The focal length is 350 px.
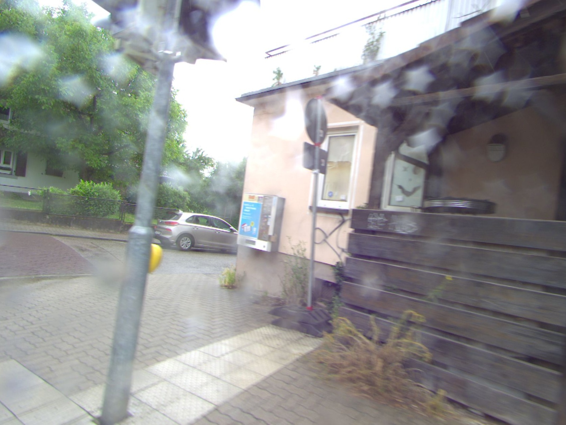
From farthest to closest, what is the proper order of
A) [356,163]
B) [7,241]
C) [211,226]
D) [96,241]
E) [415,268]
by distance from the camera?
[211,226], [96,241], [7,241], [356,163], [415,268]

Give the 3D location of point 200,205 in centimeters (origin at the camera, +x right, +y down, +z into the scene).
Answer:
(-934, -74, 4063)

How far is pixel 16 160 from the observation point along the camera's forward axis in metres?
22.2

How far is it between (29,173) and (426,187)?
25423 millimetres

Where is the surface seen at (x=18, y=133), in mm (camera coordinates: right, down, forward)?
(-13857, -3968, 19392)

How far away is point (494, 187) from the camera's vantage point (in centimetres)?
418

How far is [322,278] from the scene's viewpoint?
19.5 ft

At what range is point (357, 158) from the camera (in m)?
5.67

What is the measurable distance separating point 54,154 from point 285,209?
65.8 feet

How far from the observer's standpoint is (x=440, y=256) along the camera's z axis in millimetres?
2885

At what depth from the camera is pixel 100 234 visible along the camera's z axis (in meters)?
14.1

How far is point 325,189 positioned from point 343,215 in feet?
2.35

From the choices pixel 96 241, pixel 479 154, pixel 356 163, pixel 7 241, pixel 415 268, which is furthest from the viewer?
pixel 96 241

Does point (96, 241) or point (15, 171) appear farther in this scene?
point (15, 171)

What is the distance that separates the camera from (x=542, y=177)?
3841 mm

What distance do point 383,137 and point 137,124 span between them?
18594 mm

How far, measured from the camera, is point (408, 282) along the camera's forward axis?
3.04m

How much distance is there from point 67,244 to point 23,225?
12.5 feet

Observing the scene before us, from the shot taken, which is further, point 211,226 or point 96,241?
point 211,226

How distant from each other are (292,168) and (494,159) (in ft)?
11.6

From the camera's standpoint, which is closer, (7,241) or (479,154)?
(479,154)

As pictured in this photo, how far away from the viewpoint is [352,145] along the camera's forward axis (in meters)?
5.92

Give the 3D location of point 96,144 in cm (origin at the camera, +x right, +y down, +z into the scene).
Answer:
(-1004, -351, 1960)
